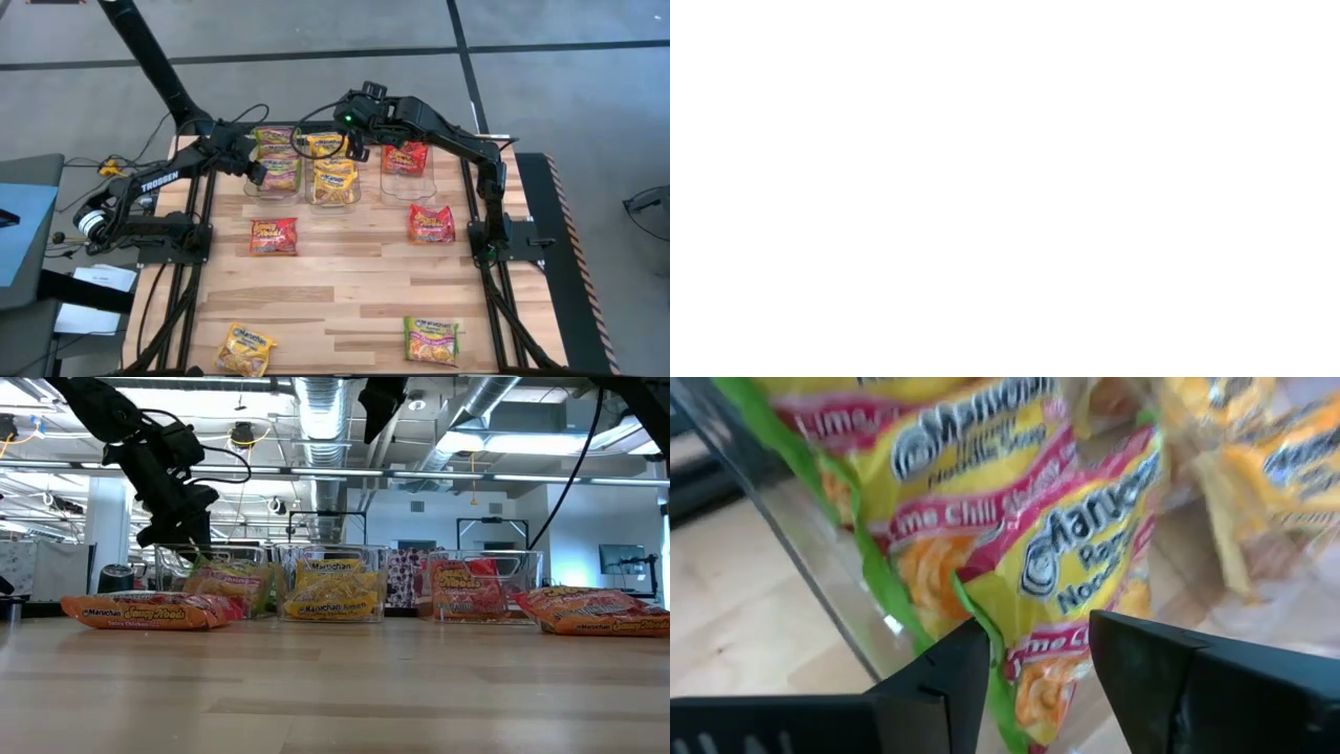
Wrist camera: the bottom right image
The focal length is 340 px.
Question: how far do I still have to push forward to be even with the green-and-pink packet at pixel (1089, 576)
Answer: 0.8 in more.

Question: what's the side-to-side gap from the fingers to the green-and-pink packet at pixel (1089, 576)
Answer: 0.8 in to the right, approximately.

